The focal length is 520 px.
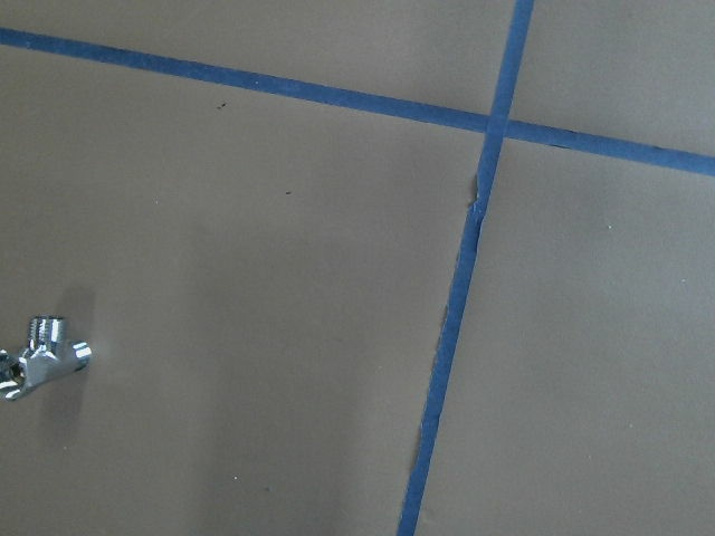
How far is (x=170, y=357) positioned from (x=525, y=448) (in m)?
0.218

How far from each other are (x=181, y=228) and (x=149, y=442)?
134 millimetres

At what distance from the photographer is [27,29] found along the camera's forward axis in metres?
0.317

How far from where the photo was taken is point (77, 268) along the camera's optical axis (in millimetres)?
319

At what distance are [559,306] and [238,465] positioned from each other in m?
0.213

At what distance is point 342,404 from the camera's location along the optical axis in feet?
1.009

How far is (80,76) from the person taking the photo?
0.315 meters

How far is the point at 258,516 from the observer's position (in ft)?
1.032

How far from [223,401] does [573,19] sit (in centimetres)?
30.0

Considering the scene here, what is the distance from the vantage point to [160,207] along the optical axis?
1.028 ft

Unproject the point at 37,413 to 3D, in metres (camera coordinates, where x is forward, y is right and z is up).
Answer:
(0.325, -0.203, -0.093)

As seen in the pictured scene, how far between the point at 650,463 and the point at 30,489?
37.8 centimetres

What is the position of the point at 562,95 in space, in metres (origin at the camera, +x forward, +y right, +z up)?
(0.290, 0.114, 0.096)

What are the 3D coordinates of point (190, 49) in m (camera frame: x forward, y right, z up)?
(0.308, -0.101, 0.130)

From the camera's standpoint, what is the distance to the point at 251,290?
310 millimetres

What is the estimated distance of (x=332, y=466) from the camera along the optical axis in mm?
310

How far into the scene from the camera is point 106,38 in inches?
12.31

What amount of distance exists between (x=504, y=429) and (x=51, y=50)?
355 mm

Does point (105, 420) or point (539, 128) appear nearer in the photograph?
point (539, 128)

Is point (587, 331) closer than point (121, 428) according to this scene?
Yes

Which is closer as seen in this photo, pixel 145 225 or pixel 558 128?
pixel 558 128
